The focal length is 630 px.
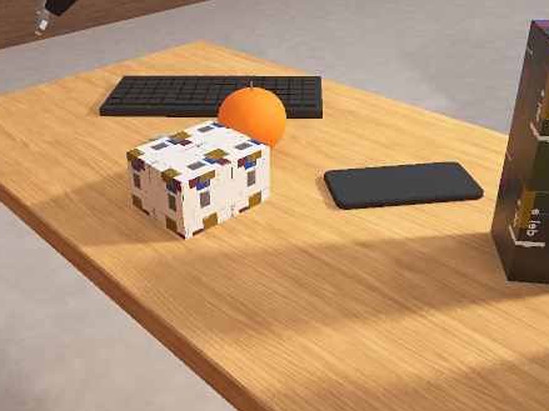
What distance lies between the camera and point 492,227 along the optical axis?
60.2 centimetres

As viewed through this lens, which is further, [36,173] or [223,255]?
[36,173]

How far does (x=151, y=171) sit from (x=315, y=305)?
0.657 feet

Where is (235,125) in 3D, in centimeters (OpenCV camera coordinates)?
(-4.4, -9.0, 70.6)

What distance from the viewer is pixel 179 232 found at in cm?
59.5

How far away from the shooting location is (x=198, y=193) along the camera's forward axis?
580 millimetres

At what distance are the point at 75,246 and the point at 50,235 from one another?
5.3cm

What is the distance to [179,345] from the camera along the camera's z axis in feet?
1.610

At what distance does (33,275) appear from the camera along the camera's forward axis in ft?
5.398

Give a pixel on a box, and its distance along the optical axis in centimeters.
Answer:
(198,178), 57.3 centimeters

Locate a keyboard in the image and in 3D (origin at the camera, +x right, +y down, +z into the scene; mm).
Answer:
[208, 95], at (-92, -152, 866)

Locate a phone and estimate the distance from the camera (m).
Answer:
[402,185], 0.667 m

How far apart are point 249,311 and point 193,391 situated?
2.878ft

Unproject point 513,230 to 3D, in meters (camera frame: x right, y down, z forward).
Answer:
(0.193, 0.020, 0.533)

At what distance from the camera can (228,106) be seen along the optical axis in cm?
71.3

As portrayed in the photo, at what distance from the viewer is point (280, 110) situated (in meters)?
0.720

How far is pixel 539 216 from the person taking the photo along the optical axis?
51.0 centimetres

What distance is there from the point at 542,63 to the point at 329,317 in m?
0.247
